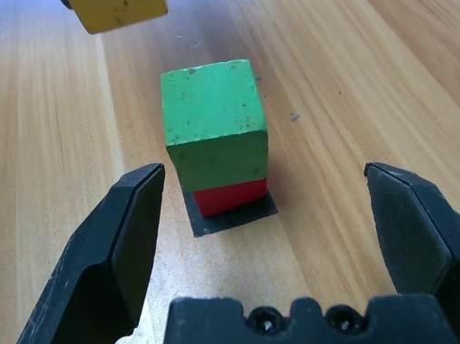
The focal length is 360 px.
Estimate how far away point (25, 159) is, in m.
0.231
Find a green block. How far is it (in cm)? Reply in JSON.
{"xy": [216, 127], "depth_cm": 13.2}
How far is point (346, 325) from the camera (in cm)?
6.1
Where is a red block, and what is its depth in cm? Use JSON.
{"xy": [230, 196], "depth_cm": 18.4}
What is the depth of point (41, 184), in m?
0.220
